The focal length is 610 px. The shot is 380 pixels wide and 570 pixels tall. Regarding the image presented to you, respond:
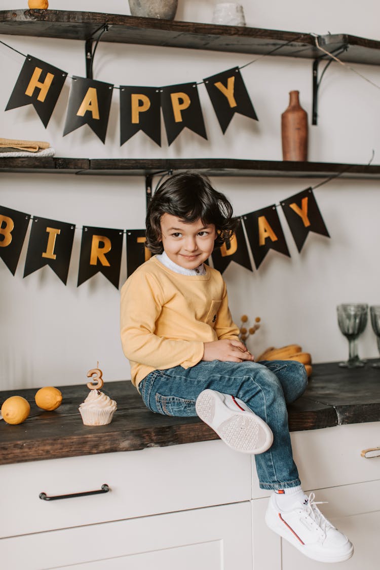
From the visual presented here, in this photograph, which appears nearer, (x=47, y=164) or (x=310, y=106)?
(x=47, y=164)

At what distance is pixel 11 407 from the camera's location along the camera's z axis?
1.40 m

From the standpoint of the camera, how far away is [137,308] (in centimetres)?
149

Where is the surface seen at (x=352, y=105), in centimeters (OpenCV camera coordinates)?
(58, -64, 220)

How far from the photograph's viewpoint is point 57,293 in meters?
1.87

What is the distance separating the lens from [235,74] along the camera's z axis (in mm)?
1874

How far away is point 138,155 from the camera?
75.9 inches

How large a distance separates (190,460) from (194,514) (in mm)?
122

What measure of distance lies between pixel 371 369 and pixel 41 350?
1079 mm

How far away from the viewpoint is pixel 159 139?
1815 millimetres

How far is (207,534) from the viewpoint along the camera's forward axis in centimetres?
140

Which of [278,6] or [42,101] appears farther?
[278,6]

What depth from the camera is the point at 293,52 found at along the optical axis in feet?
6.64

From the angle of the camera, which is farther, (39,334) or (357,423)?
(39,334)

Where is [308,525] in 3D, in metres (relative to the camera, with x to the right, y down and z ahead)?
(0.25, 0.51, 1.29)

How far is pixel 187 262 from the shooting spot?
5.14 ft

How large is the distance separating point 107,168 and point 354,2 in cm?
116

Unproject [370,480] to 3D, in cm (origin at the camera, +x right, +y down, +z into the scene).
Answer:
(46, 49, 156)

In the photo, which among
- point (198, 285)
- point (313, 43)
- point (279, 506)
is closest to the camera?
point (279, 506)

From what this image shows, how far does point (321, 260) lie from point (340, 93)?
0.59m

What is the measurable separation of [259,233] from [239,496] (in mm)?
832

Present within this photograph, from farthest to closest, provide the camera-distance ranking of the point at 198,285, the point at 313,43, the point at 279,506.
the point at 313,43
the point at 198,285
the point at 279,506

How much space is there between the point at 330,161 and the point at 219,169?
56cm
